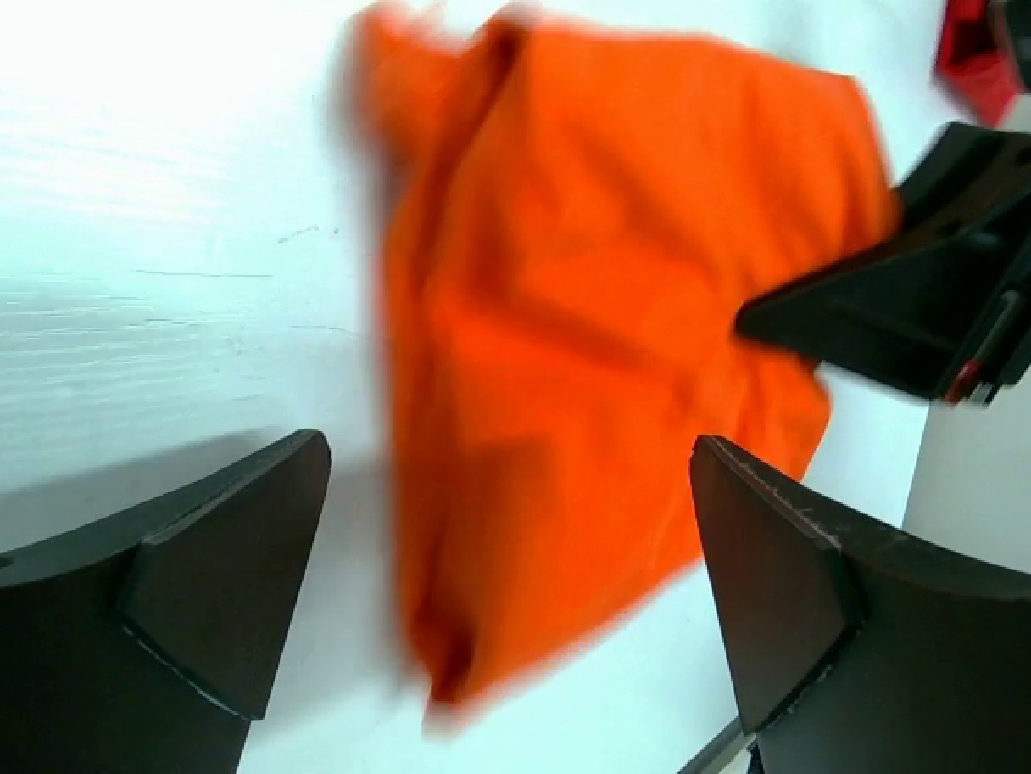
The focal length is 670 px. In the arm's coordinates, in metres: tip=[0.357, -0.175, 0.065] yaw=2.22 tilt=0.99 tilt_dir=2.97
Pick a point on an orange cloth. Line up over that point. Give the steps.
Orange cloth: pixel (604, 189)
Where the gripper would land: (365, 396)
Error right in the picture ≈ 0.066 m
Error up in the picture ≈ 0.055 m
Picture right, in the arm's axes = (cos(yaw), sin(yaw)) = (cos(2.22), sin(2.22)) = (-0.605, 0.797)
Picture up, in the arm's axes = (-sin(yaw), cos(yaw)) = (-0.797, -0.605)
Move = error right × picture right + error up × picture up = 0.066 × (-0.605, 0.797) + 0.055 × (-0.797, -0.605) = (-0.084, 0.019) m
Target = tip + move = (0.357, -0.175) + (-0.084, 0.019) = (0.273, -0.156) m
Distance to move = √((-0.084)² + 0.019²) = 0.086 m
Lined up before the move (within 0.02 m)? 0.086 ≥ 0.02, so no
